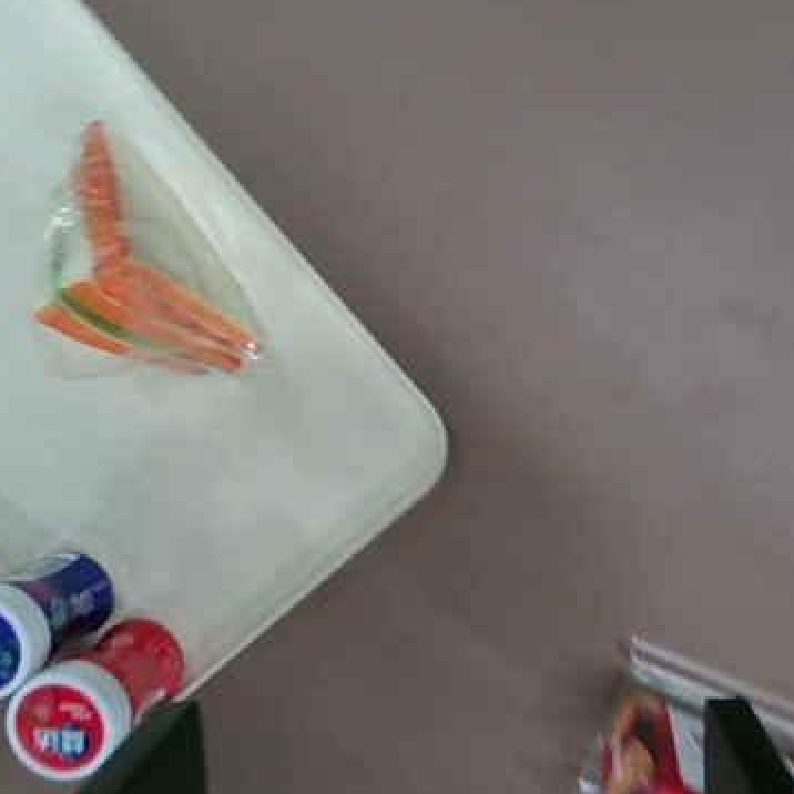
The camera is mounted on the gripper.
For alignment with the tray at [222, 495], what lateral step should the arm take?
left: 15.4 cm
camera to the tray at [222, 495] distance pls
47.4 cm
